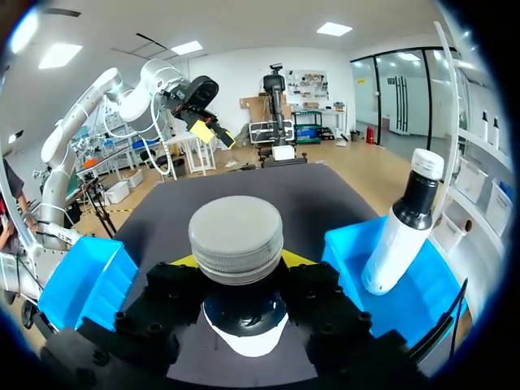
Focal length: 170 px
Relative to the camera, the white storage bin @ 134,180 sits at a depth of 2580 millimeters.
